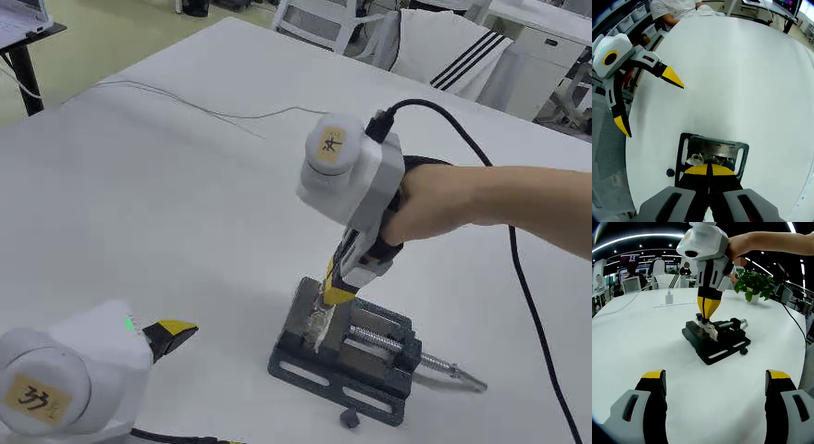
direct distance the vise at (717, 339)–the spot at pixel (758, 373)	4.6 inches.
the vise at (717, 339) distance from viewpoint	8.2 inches.
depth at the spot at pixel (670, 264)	182.3 inches.
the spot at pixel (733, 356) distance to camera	8.2 inches.
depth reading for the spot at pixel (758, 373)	6.5 inches.
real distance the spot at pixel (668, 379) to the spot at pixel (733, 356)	5.7 inches.
